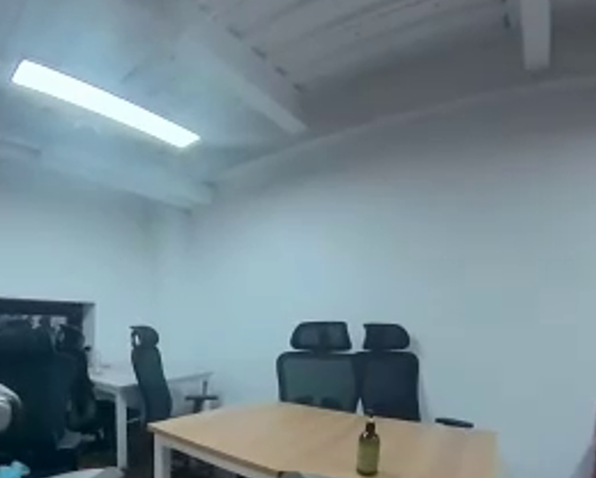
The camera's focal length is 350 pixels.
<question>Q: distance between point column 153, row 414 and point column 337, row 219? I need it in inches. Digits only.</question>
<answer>60.6</answer>
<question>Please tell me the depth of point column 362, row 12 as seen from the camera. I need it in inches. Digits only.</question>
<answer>65.7</answer>
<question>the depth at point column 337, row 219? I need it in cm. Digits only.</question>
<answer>218.5</answer>
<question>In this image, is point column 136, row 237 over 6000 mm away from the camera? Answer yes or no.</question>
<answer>no</answer>
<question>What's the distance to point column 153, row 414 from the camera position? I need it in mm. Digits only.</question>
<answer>1460</answer>
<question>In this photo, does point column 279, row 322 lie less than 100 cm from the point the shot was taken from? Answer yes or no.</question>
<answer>no</answer>
